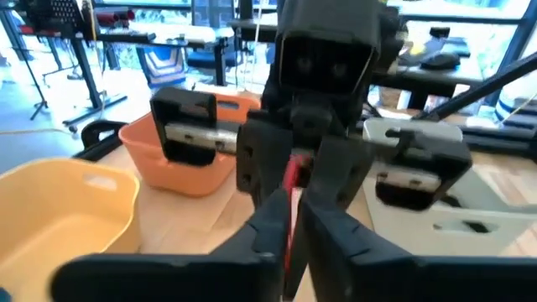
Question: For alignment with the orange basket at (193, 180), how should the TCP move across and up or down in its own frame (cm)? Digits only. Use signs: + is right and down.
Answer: -10.9, 9.5

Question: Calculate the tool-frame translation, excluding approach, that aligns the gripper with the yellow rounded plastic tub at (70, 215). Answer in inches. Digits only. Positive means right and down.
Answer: -9.9, 4.8

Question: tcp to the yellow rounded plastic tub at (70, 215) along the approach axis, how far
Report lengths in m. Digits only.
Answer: 0.179

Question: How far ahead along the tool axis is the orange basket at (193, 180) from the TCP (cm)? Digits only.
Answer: 21.6

